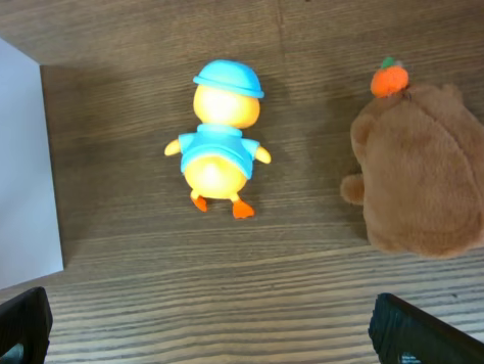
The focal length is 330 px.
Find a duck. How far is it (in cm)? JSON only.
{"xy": [221, 153], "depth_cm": 22.8}
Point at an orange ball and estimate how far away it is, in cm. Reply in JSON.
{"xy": [390, 77], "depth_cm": 22.0}
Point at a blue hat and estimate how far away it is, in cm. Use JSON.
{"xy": [227, 76], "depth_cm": 23.7}
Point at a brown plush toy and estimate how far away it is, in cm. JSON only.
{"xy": [438, 188], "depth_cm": 17.9}
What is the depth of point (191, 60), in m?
0.287
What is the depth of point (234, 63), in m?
0.240
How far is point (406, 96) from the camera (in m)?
0.210
